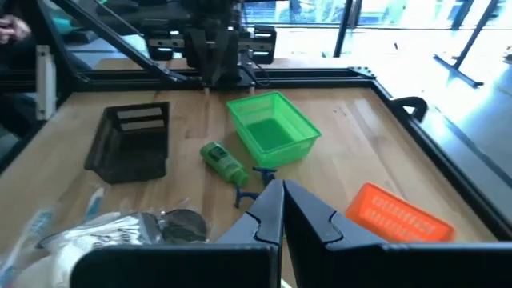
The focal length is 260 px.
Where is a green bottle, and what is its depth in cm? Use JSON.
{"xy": [221, 160], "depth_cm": 41.1}
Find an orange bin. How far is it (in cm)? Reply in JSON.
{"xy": [382, 213], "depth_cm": 34.6}
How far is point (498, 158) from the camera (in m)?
1.794
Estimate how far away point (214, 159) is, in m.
0.415
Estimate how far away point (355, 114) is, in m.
0.570
